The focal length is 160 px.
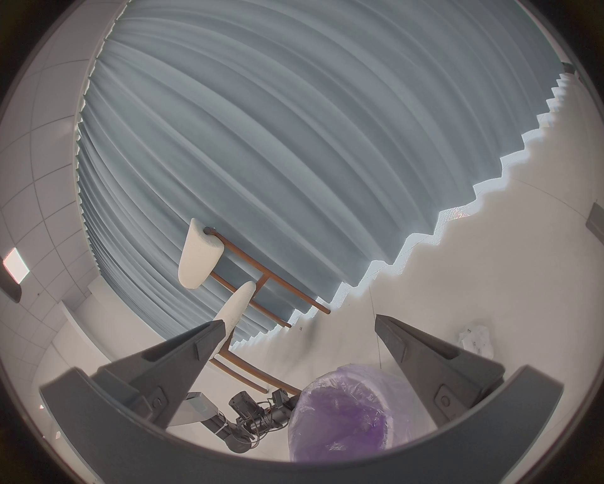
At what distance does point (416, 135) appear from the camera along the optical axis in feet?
1.37

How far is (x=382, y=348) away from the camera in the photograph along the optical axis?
45.7 centimetres

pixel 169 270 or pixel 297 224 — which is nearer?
pixel 297 224

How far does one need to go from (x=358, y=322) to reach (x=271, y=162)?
0.74 meters

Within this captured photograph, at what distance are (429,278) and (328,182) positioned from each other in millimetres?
495

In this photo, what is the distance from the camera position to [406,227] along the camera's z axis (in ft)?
2.09

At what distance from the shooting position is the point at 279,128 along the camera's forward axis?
50.1 centimetres

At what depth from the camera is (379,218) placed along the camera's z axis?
0.61 meters

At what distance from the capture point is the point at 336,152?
21.40 inches

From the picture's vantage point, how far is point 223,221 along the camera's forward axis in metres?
0.73

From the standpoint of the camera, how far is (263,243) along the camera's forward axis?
2.408 feet

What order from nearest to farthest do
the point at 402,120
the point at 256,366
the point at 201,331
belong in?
the point at 201,331
the point at 402,120
the point at 256,366

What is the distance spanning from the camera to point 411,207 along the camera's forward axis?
0.54 m

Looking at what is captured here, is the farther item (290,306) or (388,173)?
(290,306)

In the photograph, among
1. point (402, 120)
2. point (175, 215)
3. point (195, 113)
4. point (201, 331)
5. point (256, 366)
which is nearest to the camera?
point (201, 331)

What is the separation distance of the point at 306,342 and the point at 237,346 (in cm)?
113.4

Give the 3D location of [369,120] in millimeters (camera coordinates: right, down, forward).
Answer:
(221, -397, 435)

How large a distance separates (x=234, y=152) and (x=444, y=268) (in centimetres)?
89.1

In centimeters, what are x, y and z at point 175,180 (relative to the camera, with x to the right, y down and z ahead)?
(-66.5, -32.4, 69.2)

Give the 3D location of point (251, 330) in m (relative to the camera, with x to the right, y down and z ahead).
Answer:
(-0.414, 0.714, 1.202)

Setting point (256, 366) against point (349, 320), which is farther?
point (256, 366)

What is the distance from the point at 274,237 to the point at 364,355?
607 mm

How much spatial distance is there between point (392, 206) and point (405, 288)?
32.5cm
